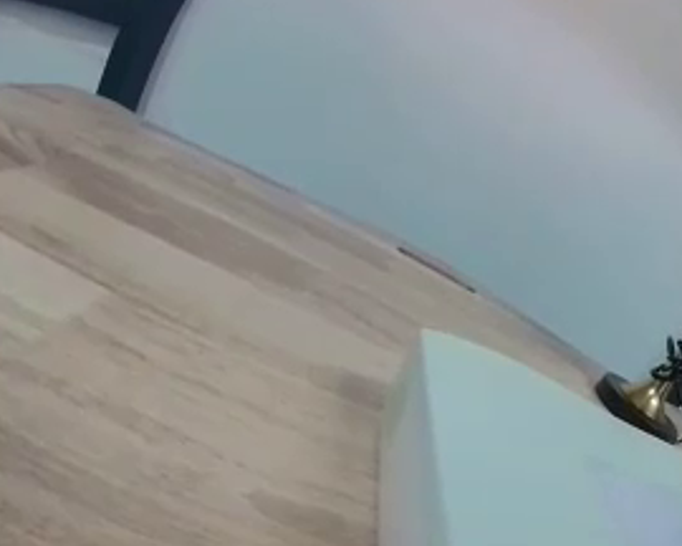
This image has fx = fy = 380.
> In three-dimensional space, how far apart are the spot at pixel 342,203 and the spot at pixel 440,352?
Approximately 82.0 cm.
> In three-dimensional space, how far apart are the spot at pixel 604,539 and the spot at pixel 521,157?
Approximately 86.3 cm.
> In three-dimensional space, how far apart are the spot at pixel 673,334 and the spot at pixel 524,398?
Approximately 104.5 cm.
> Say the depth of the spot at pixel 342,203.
Maybe 92.8 cm.
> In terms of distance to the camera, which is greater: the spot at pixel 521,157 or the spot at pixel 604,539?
That would be the spot at pixel 521,157.
